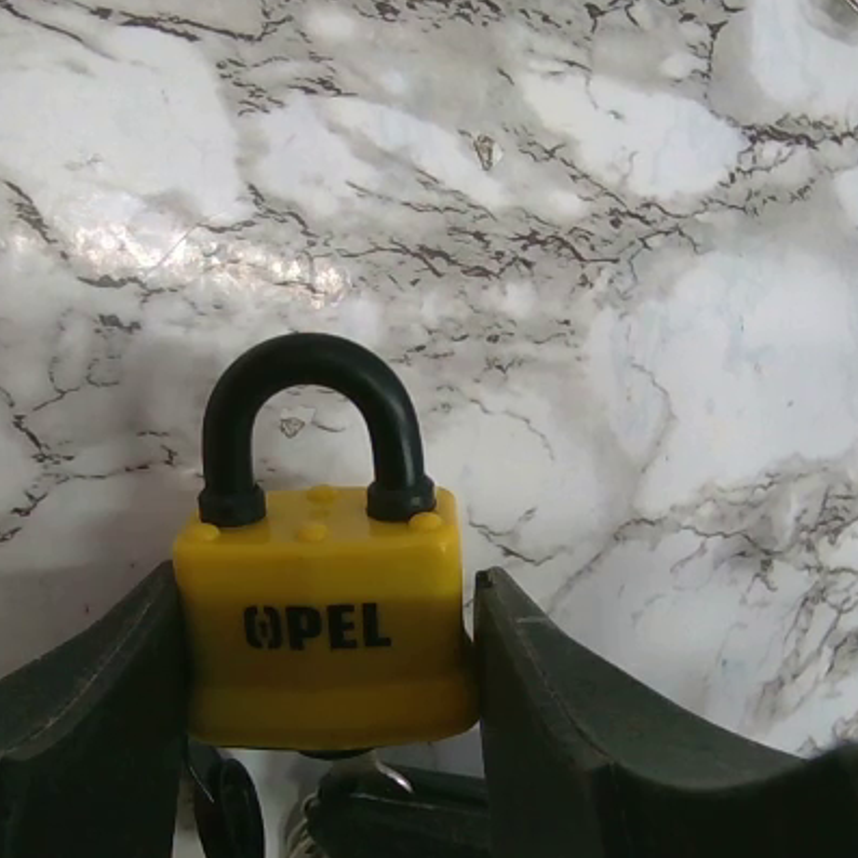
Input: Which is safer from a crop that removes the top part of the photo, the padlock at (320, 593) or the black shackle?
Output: The padlock
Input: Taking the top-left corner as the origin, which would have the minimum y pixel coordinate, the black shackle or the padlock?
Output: The black shackle
